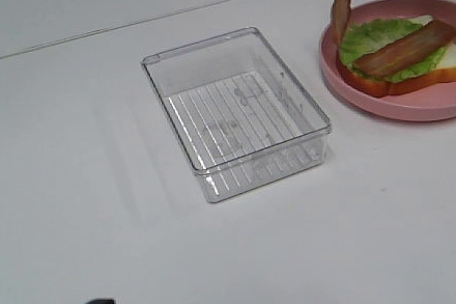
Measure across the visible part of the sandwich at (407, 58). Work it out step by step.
True size ≈ 14.9 cm
Edge pixels: (332, 18), (449, 81)
Size in the image = √((449 - 332)² + (81 - 18)²) = 133 px
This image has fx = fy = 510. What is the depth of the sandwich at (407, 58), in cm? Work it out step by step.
Distance = focal length × true size / size in the image = 510 × 14.9 / 133 = 57.1 cm
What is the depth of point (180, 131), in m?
0.537
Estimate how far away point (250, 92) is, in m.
0.575
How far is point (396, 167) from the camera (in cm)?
49.3
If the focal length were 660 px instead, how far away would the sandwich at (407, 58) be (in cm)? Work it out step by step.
Distance = focal length × true size / size in the image = 660 × 14.9 / 133 = 73.9 cm
